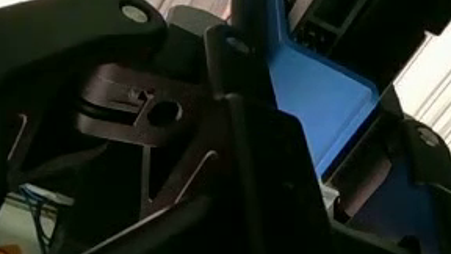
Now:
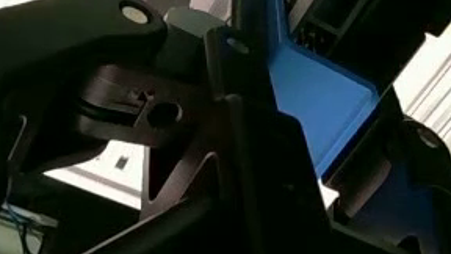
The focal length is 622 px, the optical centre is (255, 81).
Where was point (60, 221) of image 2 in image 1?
[75, 200]
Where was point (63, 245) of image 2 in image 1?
[77, 227]
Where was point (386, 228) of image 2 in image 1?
on the gripper
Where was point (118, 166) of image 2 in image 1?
hidden
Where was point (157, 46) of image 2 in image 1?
on the gripper
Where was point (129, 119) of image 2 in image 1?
on the gripper
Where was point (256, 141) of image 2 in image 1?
on the gripper
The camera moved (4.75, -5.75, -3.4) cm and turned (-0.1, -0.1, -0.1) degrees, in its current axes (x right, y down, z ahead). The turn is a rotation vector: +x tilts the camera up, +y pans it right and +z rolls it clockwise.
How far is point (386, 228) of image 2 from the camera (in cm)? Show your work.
In image 1: it moves with the camera, so can't triangulate
Depth by eye ≈ 11.4 cm
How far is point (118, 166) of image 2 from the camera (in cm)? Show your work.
In image 1: hidden, so can't triangulate
Depth by eye ≈ 56.3 cm
